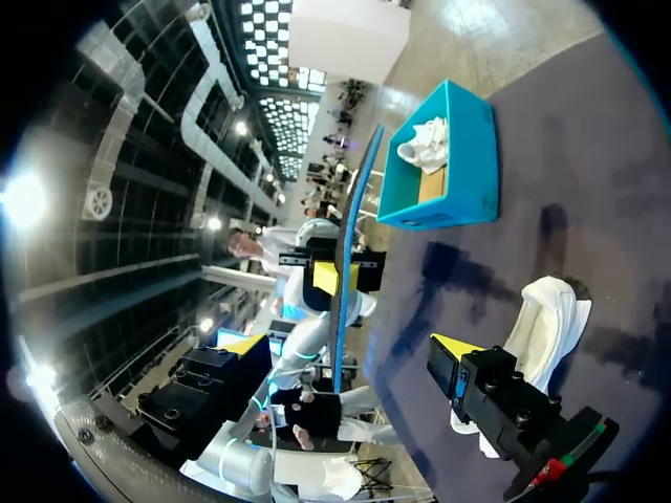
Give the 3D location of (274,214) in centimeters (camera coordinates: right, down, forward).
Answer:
(-257.5, -146.4, 705.3)

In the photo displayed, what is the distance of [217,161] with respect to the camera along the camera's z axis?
486.5 centimetres

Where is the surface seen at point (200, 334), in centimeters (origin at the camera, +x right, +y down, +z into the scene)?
(-438.1, 226.3, 509.3)

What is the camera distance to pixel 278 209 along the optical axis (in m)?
7.05

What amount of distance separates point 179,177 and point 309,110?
457.1 cm

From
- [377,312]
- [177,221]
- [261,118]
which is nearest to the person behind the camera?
[377,312]

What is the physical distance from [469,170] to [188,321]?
22.092 feet

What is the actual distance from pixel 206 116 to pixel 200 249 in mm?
3691

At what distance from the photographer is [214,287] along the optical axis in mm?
5917

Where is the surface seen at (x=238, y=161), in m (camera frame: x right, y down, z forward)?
(-3.636, -3.113, 6.030)

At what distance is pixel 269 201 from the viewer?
6.99m

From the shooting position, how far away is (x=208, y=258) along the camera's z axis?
5665 mm

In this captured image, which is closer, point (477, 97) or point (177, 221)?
point (477, 97)

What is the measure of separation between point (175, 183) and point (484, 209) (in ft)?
18.26

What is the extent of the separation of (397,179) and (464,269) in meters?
0.39

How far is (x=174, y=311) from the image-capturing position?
4162 millimetres

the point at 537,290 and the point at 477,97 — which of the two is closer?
the point at 537,290

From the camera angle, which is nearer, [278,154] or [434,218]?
[434,218]

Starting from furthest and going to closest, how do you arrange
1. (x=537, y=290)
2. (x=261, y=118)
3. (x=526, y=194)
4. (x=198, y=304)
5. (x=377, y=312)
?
1. (x=261, y=118)
2. (x=198, y=304)
3. (x=377, y=312)
4. (x=526, y=194)
5. (x=537, y=290)

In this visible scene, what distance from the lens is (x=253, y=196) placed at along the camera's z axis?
6845 millimetres

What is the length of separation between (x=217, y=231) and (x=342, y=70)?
231.61 inches

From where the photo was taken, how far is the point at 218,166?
4.97 meters

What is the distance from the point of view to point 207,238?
5458 millimetres
